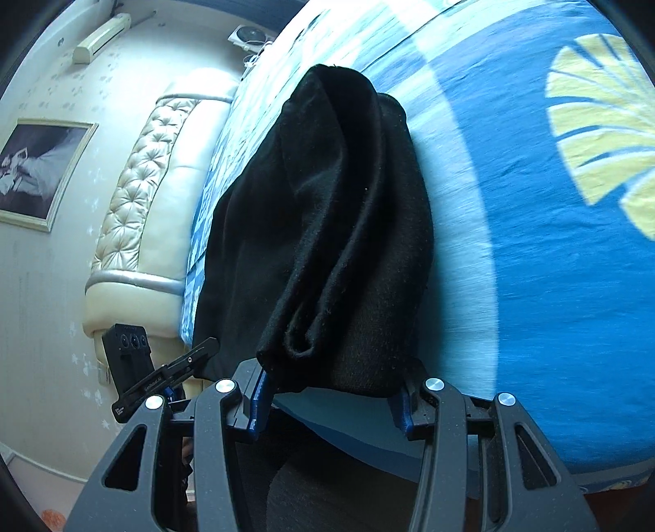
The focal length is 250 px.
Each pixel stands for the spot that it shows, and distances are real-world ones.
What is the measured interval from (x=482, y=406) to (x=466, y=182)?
9.1cm

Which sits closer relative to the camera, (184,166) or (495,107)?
(495,107)

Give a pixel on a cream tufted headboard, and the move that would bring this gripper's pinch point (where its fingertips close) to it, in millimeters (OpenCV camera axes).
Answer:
[135, 197], offset (-1022, -438, 840)

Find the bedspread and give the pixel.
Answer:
(553, 266)

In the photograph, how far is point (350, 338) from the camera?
8.9 cm

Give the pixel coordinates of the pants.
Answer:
[328, 229]

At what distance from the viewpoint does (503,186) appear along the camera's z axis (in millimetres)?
79

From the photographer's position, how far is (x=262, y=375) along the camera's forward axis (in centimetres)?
9.3

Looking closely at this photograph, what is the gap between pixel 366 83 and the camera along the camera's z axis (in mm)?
103

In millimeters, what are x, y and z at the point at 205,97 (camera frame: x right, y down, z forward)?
(-829, -1168, 1195)

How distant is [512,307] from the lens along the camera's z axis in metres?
0.071

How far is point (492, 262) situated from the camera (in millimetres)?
80

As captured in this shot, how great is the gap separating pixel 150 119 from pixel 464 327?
1.874 meters

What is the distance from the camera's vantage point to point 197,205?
3.614 feet

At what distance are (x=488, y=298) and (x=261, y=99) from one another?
69.7 centimetres

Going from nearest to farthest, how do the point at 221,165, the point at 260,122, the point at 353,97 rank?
the point at 353,97 → the point at 260,122 → the point at 221,165

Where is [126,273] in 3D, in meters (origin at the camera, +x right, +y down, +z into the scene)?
(-0.922, -0.003, 0.853)

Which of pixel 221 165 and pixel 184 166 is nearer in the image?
pixel 221 165

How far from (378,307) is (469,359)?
4.2 cm

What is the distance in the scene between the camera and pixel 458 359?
0.279 ft
